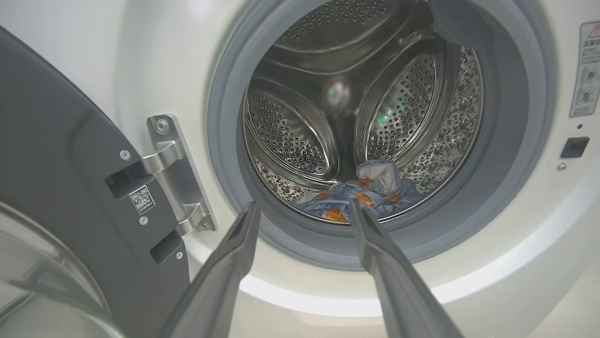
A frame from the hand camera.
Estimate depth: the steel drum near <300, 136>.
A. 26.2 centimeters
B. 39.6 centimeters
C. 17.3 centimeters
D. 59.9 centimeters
D. 59.9 centimeters
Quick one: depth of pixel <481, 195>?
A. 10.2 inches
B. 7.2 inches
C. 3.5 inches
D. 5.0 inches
A. 10.2 inches
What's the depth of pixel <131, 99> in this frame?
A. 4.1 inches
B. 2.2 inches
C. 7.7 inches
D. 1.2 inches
C. 7.7 inches
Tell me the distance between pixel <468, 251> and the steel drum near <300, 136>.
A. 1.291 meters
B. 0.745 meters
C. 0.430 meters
C. 0.430 meters
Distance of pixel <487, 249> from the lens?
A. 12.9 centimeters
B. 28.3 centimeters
B. 28.3 centimeters
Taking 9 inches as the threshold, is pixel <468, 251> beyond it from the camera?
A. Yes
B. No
A. Yes
